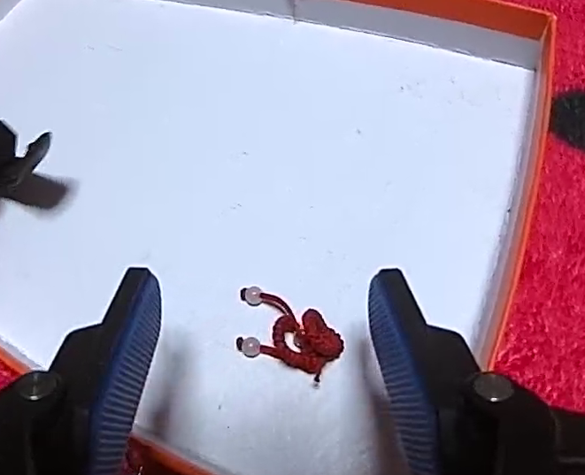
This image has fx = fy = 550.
How far is the point at <103, 339> from where the picture was taken?
Answer:
Around 3.8 in
Let me know the depth of the point at <470, 263>.
Answer:
Around 6.7 in
Can you see whether the point at <230, 315> or the point at <227, 71> is farther from the camera?
Answer:
The point at <227, 71>
Given the point at <236, 288> and the point at <11, 205>, return the one closer to the camera.
Answer:
The point at <236, 288>
the depth at the point at <142, 334>?
Answer:
Around 4.3 in
